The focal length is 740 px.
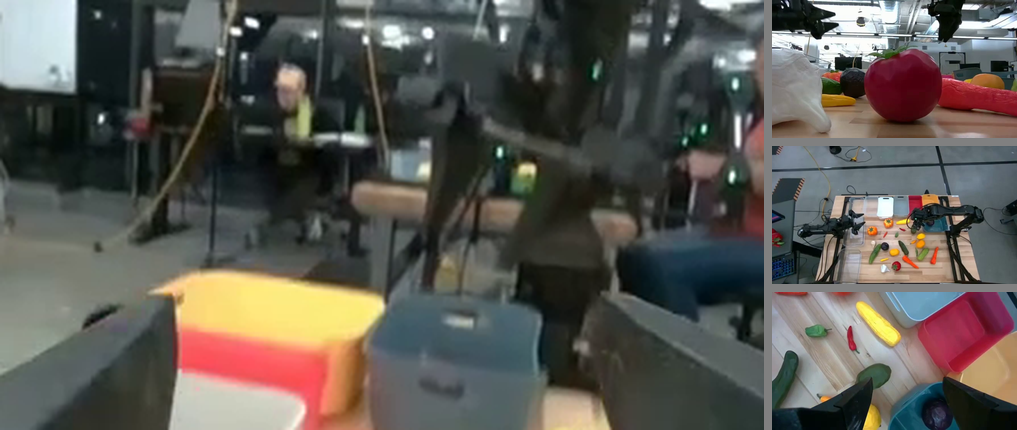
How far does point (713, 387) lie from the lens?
0.083m

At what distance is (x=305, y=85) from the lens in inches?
175.67

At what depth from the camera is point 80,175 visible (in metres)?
4.951

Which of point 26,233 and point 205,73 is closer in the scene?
point 205,73

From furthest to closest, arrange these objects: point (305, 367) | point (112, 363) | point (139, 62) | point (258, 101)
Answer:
1. point (139, 62)
2. point (258, 101)
3. point (305, 367)
4. point (112, 363)

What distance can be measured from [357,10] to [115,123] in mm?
1767

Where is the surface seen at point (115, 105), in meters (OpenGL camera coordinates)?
(-1.763, 0.716, -4.690)

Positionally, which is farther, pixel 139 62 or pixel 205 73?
pixel 139 62

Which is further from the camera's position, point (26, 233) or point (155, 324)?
point (26, 233)

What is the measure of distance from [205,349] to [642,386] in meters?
0.555

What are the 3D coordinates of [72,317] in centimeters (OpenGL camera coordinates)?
(-146.5, -48.2, -335.2)

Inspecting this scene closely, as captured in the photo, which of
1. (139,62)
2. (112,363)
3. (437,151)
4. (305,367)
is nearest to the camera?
(112,363)

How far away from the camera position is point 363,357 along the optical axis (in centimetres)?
64.7

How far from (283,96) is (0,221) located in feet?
7.479

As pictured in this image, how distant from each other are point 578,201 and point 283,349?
269mm

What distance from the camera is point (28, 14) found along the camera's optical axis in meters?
4.553

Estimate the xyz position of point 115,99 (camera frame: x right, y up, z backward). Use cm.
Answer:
(-176.3, 76.1, -468.9)

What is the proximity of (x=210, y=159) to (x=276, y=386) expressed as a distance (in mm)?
4058

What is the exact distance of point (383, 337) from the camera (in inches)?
26.26

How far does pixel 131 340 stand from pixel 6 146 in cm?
563.0

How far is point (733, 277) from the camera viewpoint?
2.380m

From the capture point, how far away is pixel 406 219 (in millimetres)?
2238

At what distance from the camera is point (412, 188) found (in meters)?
2.245
